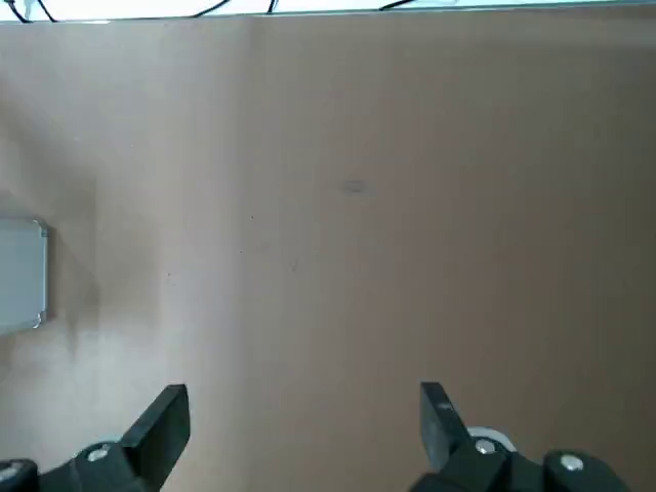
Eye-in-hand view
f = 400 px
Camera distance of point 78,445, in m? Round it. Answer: Approx. 0.62 m.
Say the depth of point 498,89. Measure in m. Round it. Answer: Approx. 0.59 m.
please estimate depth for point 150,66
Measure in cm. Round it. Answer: Approx. 60 cm.
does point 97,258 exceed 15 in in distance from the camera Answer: Yes.
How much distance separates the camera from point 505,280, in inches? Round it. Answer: Approx. 23 in.
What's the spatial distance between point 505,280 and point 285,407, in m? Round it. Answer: Approx. 0.39 m.
